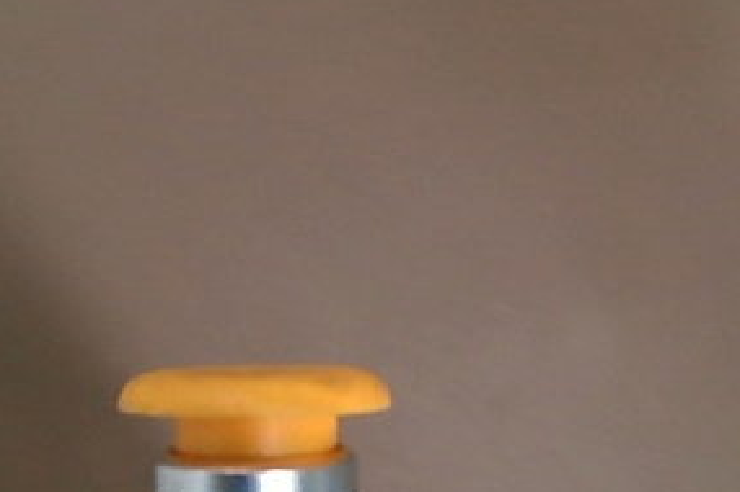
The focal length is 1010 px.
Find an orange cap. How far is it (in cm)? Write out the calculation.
Pixel: (254, 394)
Edge pixels: (254, 366), (254, 462)
Size in pixels = 462 - 366 = 96 px
Physical size ≈ 1.3 cm
Depth = focal length * physical size / size in pixels = 1010 * 1.3 / 96 = 13.7 cm
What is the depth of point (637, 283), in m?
0.439
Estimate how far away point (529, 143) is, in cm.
43.9
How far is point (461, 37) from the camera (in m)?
0.439
